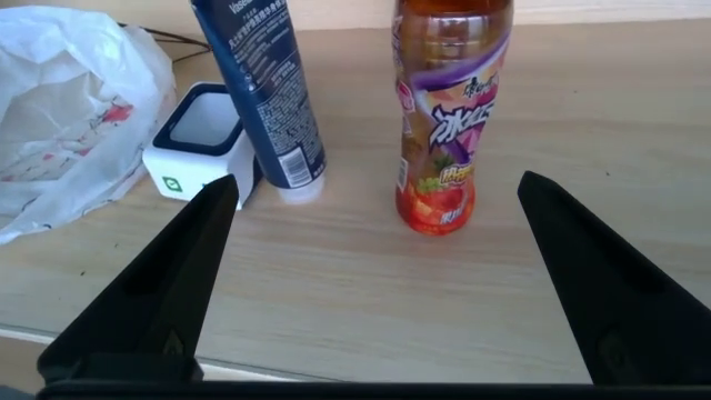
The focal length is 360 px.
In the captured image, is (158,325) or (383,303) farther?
(383,303)

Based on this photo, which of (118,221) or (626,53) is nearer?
(118,221)

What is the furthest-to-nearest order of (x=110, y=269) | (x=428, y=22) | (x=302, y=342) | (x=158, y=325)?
1. (x=110, y=269)
2. (x=302, y=342)
3. (x=428, y=22)
4. (x=158, y=325)

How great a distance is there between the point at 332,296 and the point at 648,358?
0.236 metres

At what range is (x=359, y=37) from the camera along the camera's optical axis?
558mm

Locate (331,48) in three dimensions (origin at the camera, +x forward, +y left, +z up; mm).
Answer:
(549, 36, 227)

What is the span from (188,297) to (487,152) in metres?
0.341

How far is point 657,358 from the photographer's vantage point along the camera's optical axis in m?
0.070

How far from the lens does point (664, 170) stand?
34.1cm

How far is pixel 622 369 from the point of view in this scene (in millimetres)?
78

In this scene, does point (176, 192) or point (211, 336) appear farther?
point (176, 192)

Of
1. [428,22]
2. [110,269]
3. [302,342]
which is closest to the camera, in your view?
[428,22]

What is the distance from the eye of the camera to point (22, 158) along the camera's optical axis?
455mm

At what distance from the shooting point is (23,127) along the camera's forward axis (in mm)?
488

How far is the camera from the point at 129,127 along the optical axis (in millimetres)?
397

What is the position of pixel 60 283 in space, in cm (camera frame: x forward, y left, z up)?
(32.3, 26.4, -7.6)

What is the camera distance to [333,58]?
1.736ft

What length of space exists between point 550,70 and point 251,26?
1.239 ft

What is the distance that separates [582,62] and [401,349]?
413mm

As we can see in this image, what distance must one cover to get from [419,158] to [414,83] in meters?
0.058

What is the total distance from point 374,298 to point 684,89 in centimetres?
41.8

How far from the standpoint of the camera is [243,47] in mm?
224

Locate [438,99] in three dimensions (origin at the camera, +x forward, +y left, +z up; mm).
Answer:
(200, -45, 55)
